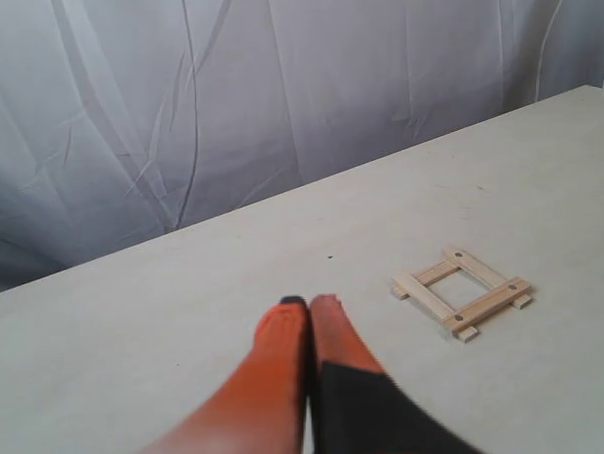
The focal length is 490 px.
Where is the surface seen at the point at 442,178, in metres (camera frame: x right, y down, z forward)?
(0.219, -0.076, 0.763)

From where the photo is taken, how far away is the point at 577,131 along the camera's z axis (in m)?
0.83

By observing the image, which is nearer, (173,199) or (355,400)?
(355,400)

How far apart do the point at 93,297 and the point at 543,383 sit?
517mm

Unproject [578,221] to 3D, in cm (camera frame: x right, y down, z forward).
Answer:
(35.0, -0.7, 62.6)

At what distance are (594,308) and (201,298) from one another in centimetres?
43.0

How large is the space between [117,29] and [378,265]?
50.3 cm

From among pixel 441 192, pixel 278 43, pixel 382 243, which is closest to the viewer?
pixel 382 243

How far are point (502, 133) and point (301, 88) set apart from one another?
0.37m

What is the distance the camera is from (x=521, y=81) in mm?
1054

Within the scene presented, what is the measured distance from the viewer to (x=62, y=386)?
520mm

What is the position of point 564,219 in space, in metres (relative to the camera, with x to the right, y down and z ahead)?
(0.336, -0.010, 0.633)

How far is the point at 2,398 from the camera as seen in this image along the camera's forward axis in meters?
0.52

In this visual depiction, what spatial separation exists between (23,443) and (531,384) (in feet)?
1.52

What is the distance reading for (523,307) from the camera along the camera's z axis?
1.700 feet

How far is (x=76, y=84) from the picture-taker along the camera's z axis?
72.5 cm

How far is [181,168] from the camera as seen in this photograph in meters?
0.85

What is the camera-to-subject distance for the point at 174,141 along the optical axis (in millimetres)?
823

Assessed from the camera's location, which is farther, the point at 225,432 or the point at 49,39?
the point at 49,39

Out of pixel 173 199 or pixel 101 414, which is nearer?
pixel 101 414

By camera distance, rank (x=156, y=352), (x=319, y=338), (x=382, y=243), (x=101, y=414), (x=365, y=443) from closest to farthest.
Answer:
(x=365, y=443) < (x=319, y=338) < (x=101, y=414) < (x=156, y=352) < (x=382, y=243)

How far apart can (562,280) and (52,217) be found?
75.5 cm

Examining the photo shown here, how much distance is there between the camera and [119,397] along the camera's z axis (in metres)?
0.50
